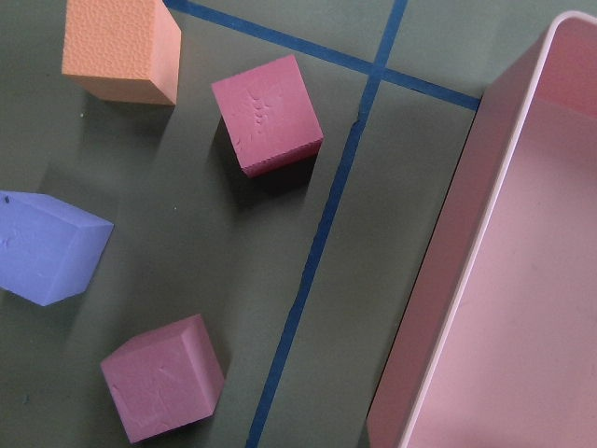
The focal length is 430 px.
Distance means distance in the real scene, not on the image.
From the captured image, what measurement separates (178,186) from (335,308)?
0.16 meters

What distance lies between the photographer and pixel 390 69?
1.148ft

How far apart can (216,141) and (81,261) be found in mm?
136

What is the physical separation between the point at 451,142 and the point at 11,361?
399mm

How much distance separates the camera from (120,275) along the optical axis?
349 mm

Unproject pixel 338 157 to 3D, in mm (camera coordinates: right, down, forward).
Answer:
(31, -53, 350)

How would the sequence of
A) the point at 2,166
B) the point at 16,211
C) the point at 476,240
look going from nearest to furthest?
1. the point at 476,240
2. the point at 16,211
3. the point at 2,166

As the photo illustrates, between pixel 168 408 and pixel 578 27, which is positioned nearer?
pixel 578 27

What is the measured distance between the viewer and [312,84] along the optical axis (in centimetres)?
34.9

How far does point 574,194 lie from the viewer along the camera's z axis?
353 mm

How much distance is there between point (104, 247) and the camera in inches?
13.70

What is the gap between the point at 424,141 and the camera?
0.35 meters

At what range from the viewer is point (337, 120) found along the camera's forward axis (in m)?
0.35

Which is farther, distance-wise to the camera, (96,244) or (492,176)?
(96,244)

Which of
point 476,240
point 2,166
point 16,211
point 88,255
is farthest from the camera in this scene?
point 2,166

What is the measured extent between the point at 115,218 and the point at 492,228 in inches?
12.04

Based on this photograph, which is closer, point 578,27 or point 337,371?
point 578,27

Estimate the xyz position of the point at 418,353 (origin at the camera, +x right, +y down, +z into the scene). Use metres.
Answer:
(0.077, 0.085, 0.281)

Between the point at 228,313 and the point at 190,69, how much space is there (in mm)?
199

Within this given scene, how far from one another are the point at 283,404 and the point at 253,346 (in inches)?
2.10

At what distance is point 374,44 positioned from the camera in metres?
0.35

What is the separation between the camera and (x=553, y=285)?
353 mm

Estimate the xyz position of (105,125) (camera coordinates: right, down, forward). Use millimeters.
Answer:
(-156, -78, 347)
